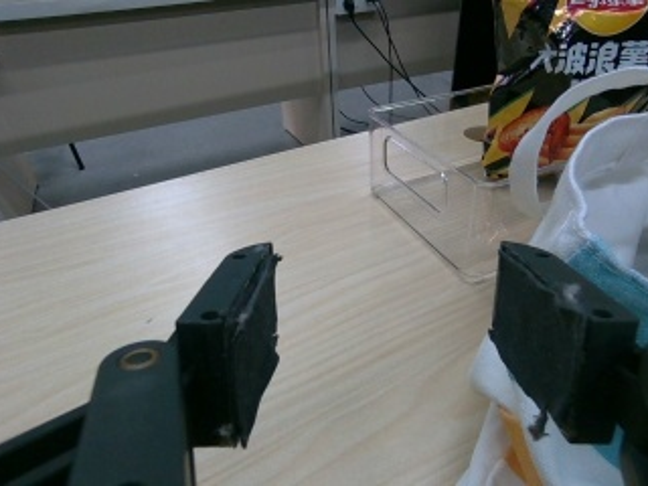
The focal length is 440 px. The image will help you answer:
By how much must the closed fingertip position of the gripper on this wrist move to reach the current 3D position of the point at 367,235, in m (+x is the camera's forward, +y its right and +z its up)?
(0.242, 0.019, 0.013)

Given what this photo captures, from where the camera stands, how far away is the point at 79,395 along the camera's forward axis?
250 mm

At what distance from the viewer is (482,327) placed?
0.884 ft

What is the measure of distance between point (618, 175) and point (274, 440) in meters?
0.21

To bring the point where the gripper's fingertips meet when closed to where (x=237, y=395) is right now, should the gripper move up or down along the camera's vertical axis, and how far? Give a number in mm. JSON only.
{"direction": "down", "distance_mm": 17}

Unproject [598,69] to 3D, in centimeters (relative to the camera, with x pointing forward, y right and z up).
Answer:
(31.7, 20.7, 13.1)

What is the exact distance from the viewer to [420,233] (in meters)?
0.35

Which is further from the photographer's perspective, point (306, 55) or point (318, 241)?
point (306, 55)

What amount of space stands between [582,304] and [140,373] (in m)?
0.07

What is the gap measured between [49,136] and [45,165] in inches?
29.77

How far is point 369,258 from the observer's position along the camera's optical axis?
1.090 ft

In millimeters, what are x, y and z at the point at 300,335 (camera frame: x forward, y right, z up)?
(275, -14, -57)

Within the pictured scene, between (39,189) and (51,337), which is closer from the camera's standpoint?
(51,337)

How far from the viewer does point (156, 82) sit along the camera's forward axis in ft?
4.59

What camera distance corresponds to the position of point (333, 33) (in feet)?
4.98

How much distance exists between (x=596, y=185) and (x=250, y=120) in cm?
226.8

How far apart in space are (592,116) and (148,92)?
1365 millimetres

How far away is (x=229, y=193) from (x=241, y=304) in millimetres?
362

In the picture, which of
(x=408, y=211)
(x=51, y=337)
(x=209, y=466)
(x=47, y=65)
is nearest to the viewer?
(x=209, y=466)

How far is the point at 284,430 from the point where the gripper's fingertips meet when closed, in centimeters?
14.6

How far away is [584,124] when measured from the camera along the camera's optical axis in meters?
0.34

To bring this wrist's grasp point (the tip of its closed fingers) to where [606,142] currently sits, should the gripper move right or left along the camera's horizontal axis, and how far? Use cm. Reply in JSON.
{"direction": "right", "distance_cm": 10.0}

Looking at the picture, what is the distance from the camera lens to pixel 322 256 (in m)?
0.34

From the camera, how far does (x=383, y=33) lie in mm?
1568

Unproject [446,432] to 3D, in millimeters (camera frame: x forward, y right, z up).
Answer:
(216, 61, -95)

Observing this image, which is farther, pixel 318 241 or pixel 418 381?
pixel 318 241

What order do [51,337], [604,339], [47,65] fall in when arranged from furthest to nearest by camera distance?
1. [47,65]
2. [51,337]
3. [604,339]
